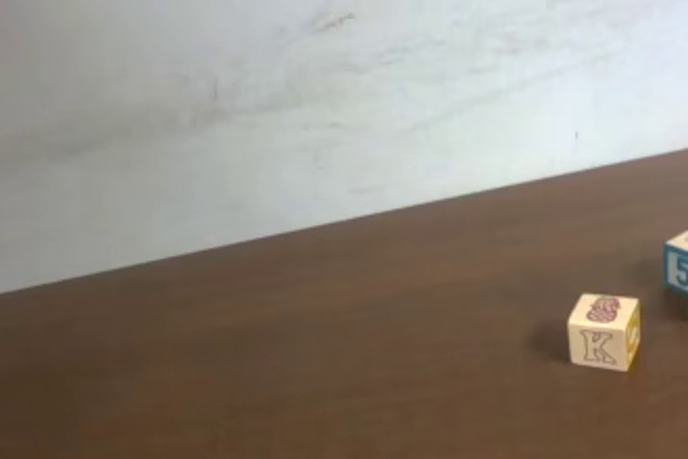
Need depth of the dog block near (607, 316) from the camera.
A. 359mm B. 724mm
A
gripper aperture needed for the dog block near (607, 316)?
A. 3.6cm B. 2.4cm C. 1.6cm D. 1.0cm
A
